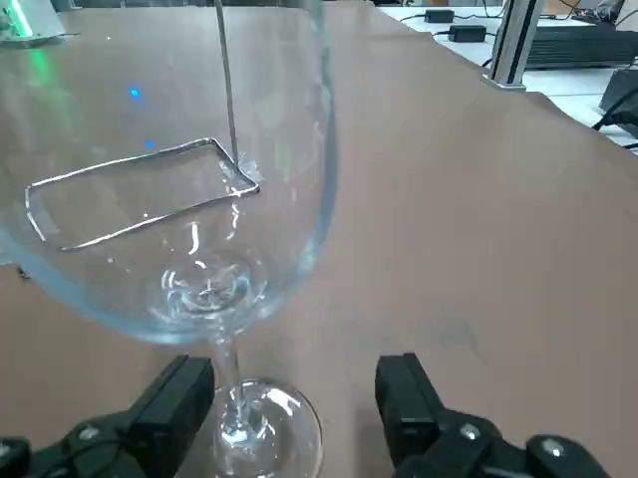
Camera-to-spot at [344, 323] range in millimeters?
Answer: 239 millimeters
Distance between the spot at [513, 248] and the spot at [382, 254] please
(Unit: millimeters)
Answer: 104 millimeters
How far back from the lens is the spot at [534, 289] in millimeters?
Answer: 263 millimeters
